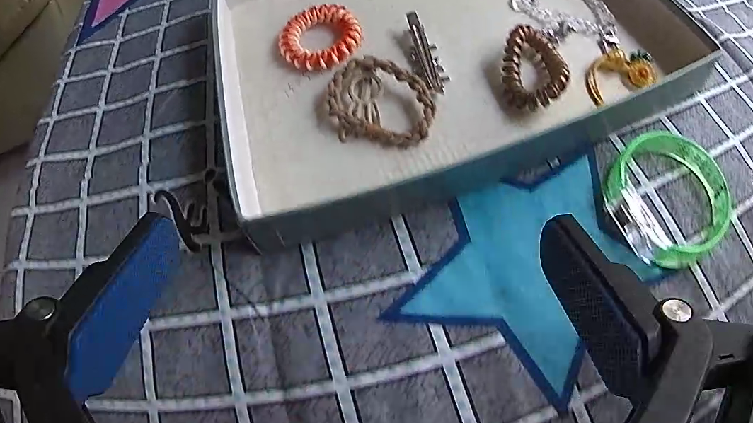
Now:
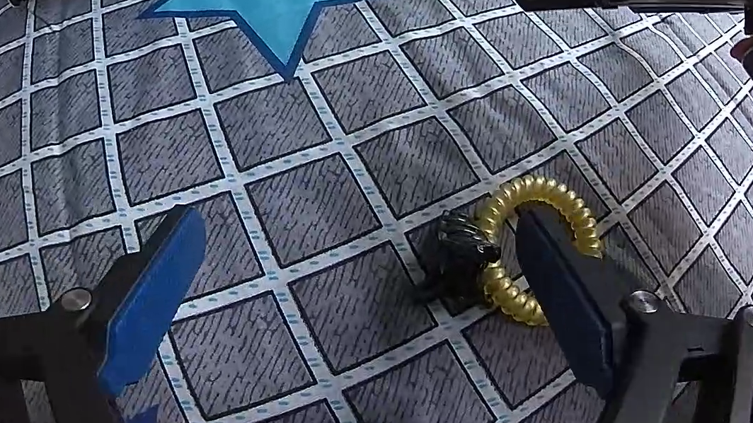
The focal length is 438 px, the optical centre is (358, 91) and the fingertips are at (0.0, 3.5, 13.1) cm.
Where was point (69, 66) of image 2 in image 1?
[296, 380]
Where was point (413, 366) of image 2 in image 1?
out of view
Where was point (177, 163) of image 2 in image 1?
out of view
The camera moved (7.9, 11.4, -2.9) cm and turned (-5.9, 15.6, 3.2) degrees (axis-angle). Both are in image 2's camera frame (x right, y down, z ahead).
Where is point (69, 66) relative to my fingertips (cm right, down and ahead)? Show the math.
Match in image 1: (296, 380)
Lens distortion: too large to triangulate
Depth: about 17.4 cm
Right of the camera: about -13.7 cm
Down from the camera: about -1.2 cm
From the fingertips = (right, down, depth) - fingertips = (-13.7, -1.2, 17.4) - (0.0, 3.5, 13.1) = (-13.7, -4.7, 4.3) cm
Between the fingers? no
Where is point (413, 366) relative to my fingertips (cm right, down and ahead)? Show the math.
Match in image 1: out of view, so can't triangulate
Depth: about 11.7 cm
Right of the camera: about 1.7 cm
Down from the camera: about 8.6 cm
From the fingertips = (right, down, depth) - fingertips = (1.7, 8.6, 11.7) - (0.0, 3.5, 13.1) = (1.7, 5.1, -1.4) cm
Between the fingers? no
